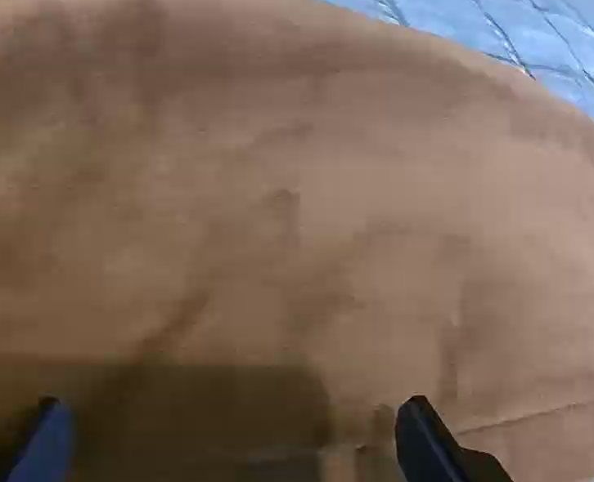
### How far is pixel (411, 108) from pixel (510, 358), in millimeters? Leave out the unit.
113

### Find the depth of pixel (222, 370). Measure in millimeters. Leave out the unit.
138

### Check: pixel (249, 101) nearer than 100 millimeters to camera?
Nope.

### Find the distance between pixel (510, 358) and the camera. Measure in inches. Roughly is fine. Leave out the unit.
7

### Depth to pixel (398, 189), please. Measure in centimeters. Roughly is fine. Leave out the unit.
19

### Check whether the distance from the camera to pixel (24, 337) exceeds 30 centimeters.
Nope.

